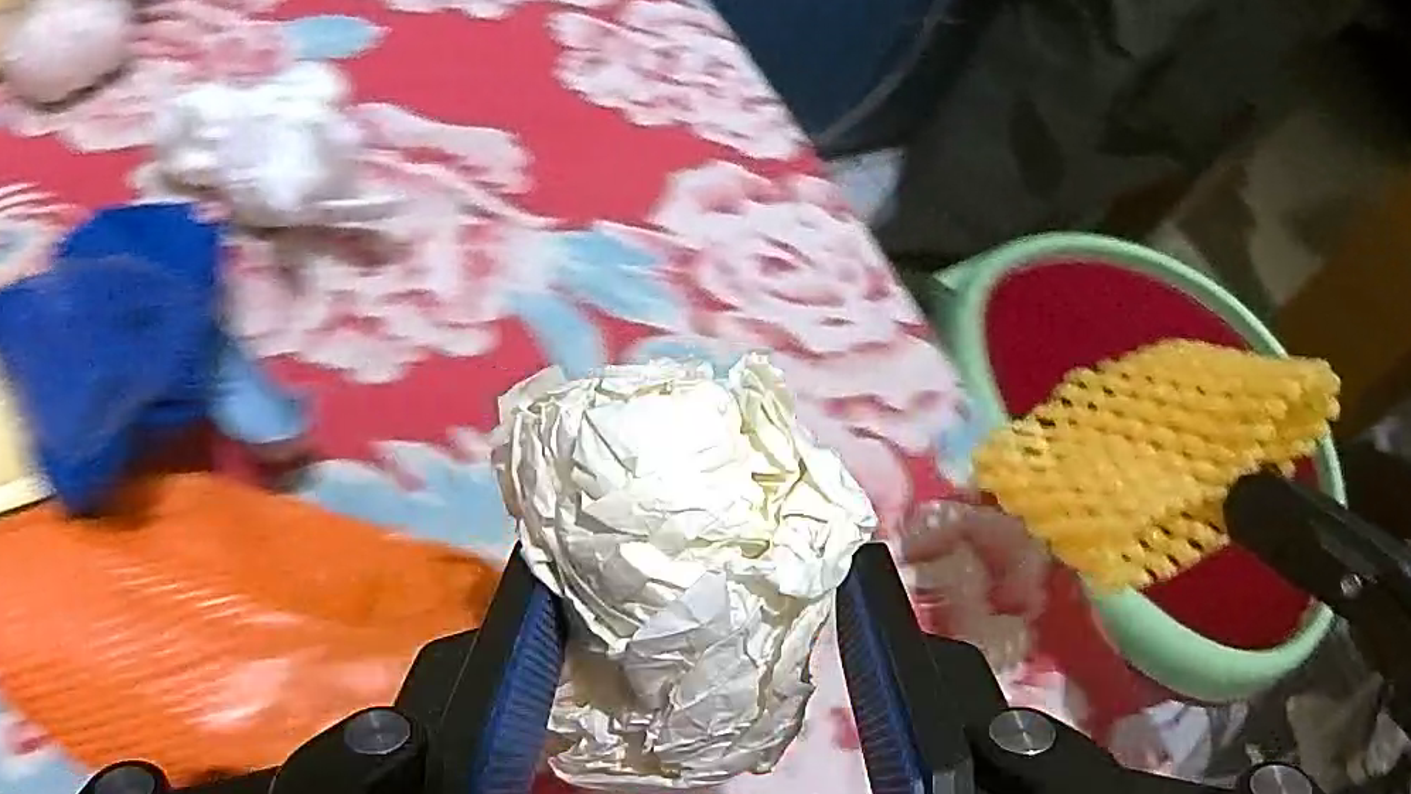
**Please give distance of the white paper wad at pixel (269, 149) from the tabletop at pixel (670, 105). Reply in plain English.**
Taking depth into account, the white paper wad at pixel (269, 149) and the tabletop at pixel (670, 105) are 17.6 centimeters apart.

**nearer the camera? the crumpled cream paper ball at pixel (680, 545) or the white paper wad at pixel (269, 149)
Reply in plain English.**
Looking at the crumpled cream paper ball at pixel (680, 545) and the white paper wad at pixel (269, 149), what sits nearer the lens is the crumpled cream paper ball.

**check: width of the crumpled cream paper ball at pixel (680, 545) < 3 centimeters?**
No

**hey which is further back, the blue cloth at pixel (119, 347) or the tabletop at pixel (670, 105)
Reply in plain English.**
In this photo, of the blue cloth at pixel (119, 347) and the tabletop at pixel (670, 105), the more distant one is the tabletop.

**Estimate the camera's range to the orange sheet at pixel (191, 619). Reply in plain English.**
Looking through the camera, the orange sheet at pixel (191, 619) is about 13.9 centimeters away.

